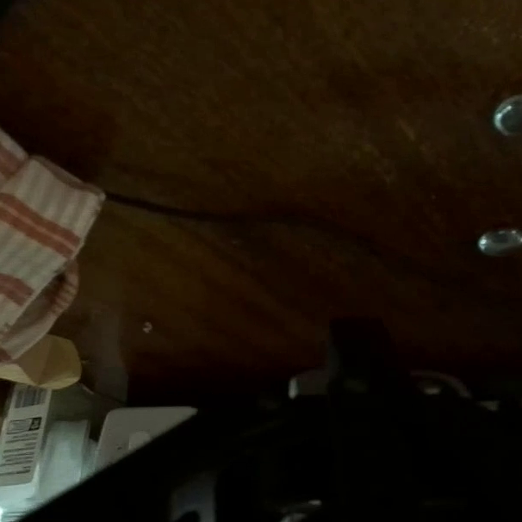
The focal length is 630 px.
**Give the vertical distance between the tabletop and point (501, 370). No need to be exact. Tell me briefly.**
It's 0cm up.

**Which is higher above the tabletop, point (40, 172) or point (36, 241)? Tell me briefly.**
It's point (36, 241).

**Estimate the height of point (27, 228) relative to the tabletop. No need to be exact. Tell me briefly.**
It's 5cm up.

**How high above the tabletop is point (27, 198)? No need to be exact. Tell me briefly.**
Its height is 4cm.

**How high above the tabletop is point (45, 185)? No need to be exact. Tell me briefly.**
Its height is 3cm.

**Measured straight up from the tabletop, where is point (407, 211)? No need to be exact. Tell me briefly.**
It's 0cm up.

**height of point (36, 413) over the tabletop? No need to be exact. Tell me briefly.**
It's 3cm up.

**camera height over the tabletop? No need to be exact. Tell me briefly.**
The camera is at 20cm.

